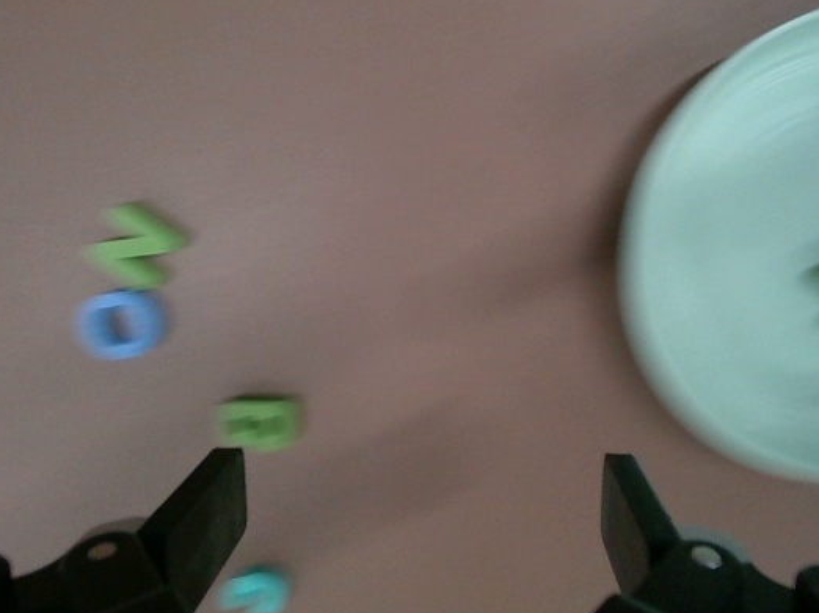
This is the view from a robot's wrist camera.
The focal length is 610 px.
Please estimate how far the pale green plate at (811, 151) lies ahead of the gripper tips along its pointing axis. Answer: 0.100 meters along the approach axis.
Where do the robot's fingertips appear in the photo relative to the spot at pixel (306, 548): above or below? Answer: In the photo, the robot's fingertips are above the spot at pixel (306, 548).
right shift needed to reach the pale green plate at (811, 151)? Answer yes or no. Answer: yes
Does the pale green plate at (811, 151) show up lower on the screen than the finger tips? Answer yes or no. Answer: No.
